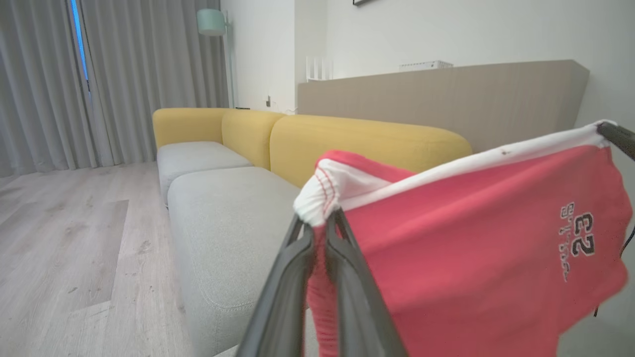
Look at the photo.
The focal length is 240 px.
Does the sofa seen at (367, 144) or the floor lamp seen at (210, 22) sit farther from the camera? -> The floor lamp.
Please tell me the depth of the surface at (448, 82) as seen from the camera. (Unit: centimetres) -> 89.4 cm.
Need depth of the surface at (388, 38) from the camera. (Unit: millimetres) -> 1379 mm.
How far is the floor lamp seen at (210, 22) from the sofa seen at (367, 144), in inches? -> 101.9 in.
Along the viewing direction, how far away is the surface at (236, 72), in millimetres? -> 2798 mm.
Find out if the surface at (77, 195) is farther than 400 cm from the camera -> No.
